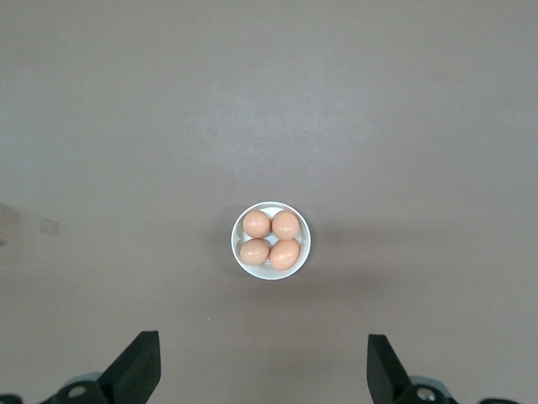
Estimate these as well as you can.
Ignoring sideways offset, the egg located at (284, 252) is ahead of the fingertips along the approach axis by 14 in.
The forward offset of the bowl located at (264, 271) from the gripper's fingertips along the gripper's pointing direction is 15 in.
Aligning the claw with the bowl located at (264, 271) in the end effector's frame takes 1 in to the left and 3 in down.
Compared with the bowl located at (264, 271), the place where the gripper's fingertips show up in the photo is lower.
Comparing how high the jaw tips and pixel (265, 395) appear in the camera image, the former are higher.
